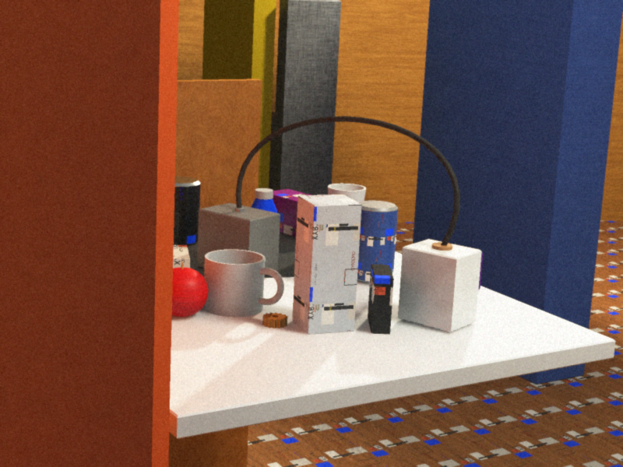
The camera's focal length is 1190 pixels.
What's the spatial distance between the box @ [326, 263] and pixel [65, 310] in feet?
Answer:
1.1
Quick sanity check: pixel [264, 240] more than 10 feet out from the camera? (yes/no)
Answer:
no
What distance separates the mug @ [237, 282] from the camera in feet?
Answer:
5.5
